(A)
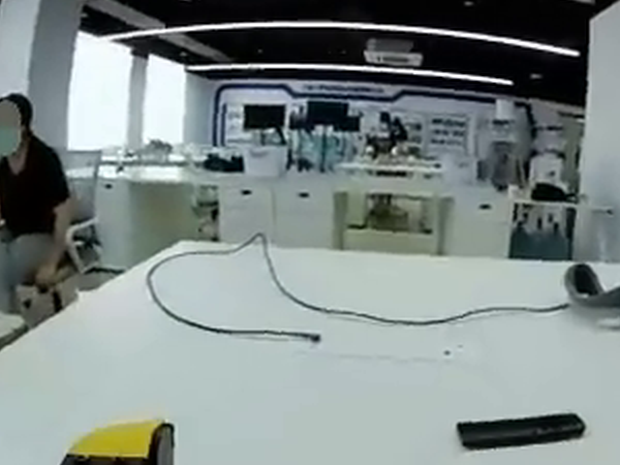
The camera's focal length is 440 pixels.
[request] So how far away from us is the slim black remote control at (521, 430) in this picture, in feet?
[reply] 1.3
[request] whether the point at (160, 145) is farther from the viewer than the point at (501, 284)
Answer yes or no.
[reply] yes
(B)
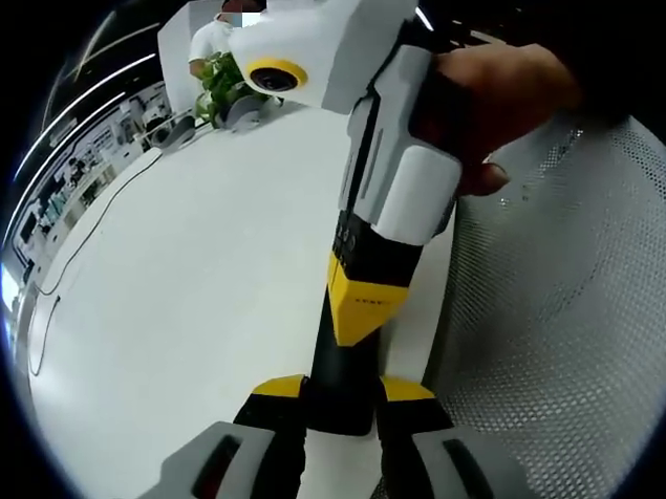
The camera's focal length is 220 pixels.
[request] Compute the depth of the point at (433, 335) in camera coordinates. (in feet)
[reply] 0.4
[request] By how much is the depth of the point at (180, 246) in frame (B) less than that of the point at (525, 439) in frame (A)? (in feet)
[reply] 0.6
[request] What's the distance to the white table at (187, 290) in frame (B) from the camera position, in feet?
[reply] 0.6
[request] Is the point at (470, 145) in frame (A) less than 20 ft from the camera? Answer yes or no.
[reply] yes
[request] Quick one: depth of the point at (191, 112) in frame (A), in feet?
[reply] 16.2
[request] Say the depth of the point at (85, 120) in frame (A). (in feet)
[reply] 13.0
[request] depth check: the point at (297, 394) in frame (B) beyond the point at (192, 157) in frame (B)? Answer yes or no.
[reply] no
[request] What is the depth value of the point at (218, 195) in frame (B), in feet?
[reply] 0.9
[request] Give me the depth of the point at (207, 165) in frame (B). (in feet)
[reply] 1.1
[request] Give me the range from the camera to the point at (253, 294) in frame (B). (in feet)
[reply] 0.5
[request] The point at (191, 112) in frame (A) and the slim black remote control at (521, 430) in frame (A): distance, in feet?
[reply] 16.7
